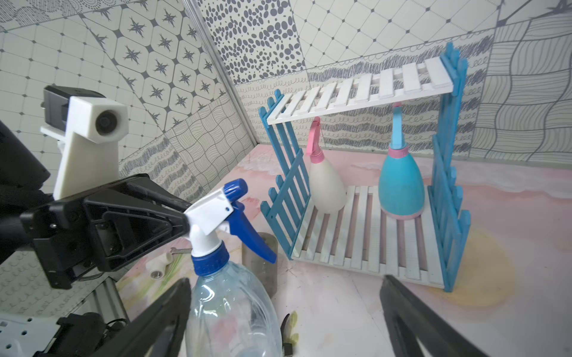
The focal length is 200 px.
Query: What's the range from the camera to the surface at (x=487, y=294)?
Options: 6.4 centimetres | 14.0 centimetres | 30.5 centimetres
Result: 30.5 centimetres
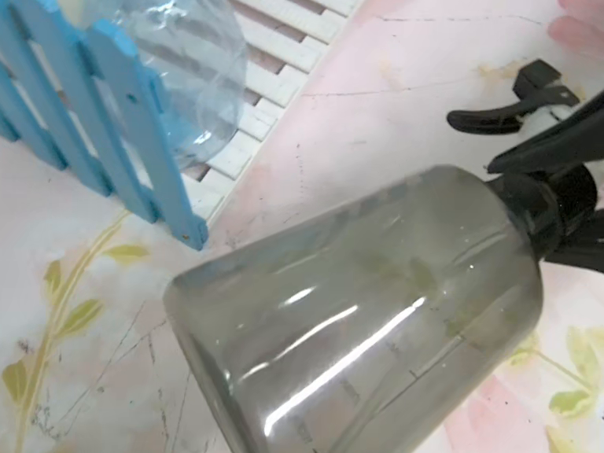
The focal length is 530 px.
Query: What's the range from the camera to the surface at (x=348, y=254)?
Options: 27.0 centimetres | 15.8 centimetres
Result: 15.8 centimetres
